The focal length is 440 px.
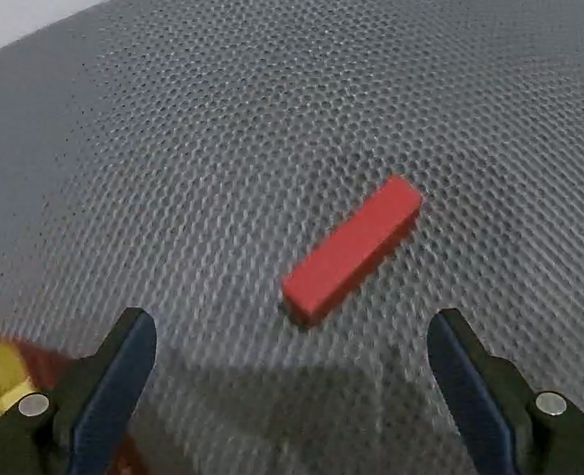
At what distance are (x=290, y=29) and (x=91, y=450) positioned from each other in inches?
9.04

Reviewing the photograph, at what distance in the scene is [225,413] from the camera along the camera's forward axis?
0.157 meters

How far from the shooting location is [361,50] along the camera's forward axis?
221 mm

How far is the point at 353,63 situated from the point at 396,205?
9.8 centimetres

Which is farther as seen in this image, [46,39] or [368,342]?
[46,39]

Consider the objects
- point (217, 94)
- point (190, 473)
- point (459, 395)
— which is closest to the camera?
point (459, 395)

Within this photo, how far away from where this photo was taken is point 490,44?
0.708ft

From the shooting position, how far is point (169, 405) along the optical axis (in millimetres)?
159

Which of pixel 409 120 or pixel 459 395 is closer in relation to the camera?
pixel 459 395

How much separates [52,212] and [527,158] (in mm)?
237

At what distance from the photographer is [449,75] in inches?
8.26

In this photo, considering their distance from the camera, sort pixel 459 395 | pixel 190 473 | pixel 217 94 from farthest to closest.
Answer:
1. pixel 217 94
2. pixel 190 473
3. pixel 459 395

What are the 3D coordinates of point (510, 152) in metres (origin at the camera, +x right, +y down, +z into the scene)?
(0.106, -0.039, 0.191)

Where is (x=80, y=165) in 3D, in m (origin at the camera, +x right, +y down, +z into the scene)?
(-0.111, -0.036, 0.209)

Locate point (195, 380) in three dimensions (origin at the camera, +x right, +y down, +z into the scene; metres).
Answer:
(-0.037, 0.056, 0.162)

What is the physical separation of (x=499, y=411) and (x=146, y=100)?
0.724 ft

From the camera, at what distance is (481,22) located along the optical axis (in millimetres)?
222

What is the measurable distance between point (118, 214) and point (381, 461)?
0.156 m

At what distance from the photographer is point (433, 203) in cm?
18.4

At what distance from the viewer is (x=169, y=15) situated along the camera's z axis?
246mm

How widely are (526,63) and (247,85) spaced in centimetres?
15.8

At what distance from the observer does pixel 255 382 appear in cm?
16.1

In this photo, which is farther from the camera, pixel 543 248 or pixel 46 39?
pixel 46 39
